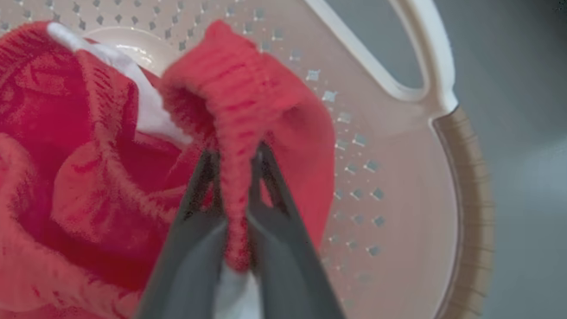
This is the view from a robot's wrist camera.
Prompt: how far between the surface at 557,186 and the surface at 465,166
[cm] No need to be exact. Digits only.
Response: 29

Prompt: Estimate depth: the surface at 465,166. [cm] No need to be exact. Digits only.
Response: 15

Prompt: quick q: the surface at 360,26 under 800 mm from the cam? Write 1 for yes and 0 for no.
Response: 1

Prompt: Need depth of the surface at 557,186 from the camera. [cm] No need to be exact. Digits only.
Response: 38

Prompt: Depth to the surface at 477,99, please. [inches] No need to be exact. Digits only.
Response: 14

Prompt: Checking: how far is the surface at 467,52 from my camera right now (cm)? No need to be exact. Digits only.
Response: 37

